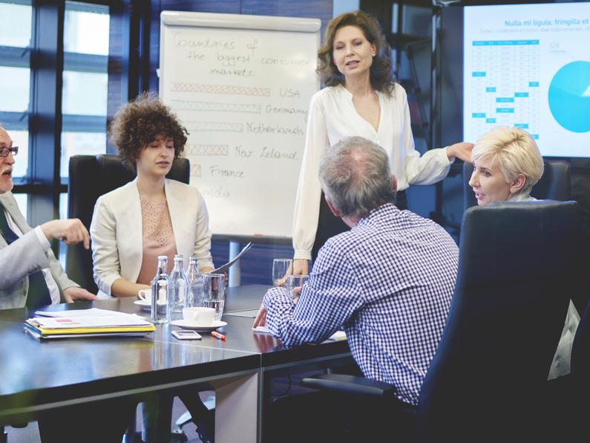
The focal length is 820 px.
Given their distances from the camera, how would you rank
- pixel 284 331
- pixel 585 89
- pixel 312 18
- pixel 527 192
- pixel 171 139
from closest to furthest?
pixel 284 331 → pixel 527 192 → pixel 171 139 → pixel 585 89 → pixel 312 18

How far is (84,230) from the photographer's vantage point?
7.51ft

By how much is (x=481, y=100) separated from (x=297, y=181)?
1011 millimetres

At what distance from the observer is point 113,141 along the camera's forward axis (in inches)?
125

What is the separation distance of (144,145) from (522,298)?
1814mm

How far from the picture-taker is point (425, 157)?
3498mm

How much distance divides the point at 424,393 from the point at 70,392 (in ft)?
2.23

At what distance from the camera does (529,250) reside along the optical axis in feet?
5.18

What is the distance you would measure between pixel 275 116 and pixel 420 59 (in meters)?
0.83

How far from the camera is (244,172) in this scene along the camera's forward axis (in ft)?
14.0

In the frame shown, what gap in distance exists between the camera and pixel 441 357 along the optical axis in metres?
1.58

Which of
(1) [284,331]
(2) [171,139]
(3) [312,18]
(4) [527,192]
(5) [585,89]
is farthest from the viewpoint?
(3) [312,18]

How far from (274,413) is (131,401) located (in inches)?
20.0

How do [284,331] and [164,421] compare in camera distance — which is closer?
[284,331]

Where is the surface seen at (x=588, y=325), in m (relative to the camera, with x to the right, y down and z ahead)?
(0.76, 0.27, 2.16)

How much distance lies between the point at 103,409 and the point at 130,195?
3.05ft

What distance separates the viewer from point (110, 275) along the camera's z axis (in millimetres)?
2894

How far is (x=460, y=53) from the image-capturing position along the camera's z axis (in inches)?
159

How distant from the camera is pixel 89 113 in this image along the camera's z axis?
5288 mm

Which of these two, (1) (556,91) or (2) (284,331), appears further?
(1) (556,91)

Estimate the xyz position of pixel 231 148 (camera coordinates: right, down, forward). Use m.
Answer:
(-0.33, -0.38, 4.27)

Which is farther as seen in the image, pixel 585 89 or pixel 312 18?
pixel 312 18

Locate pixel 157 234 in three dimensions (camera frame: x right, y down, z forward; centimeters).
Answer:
(-50, 5, 301)
